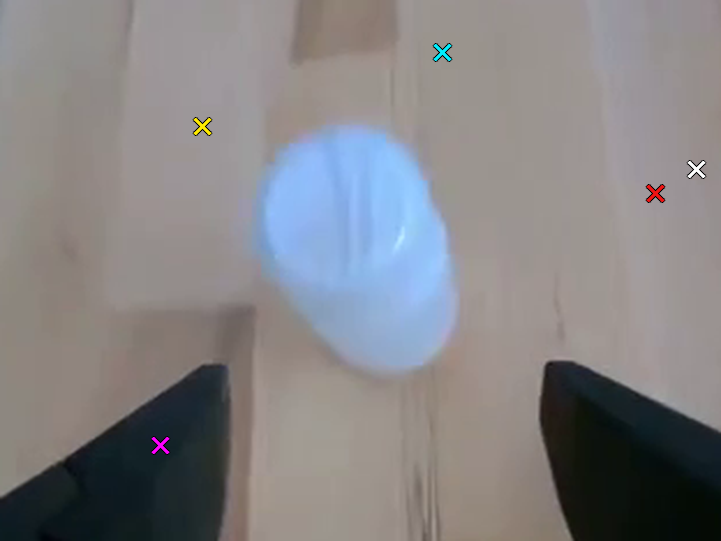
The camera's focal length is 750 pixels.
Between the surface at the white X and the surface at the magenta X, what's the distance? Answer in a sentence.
The Euclidean distance from the surface at the white X to the surface at the magenta X measures 14.6 centimeters.
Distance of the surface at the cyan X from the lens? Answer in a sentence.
The camera is separated from the surface at the cyan X by 19.9 centimeters.
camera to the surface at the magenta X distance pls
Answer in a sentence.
Judging by eye, the surface at the magenta X is 7.7 centimeters from the camera.
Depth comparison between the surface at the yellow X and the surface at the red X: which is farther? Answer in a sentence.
Ranking the surface at the yellow X and the surface at the red X by depth, the farther comes out as the surface at the yellow X.
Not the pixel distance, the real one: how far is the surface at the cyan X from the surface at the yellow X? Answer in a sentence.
The surface at the cyan X and the surface at the yellow X are 6.8 centimeters apart.
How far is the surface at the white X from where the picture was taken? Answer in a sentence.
The distance from the camera to the surface at the white X comes out to 17.6 centimeters.
